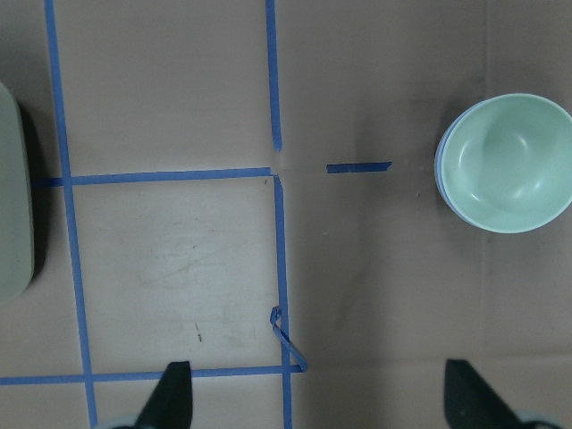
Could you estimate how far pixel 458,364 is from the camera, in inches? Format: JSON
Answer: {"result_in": 5}
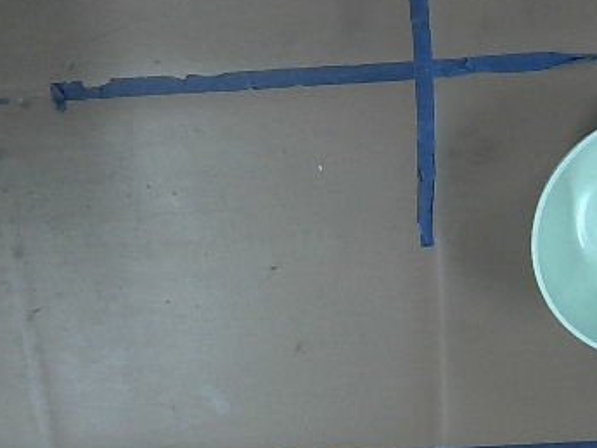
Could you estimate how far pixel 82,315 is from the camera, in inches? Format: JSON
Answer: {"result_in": 20}
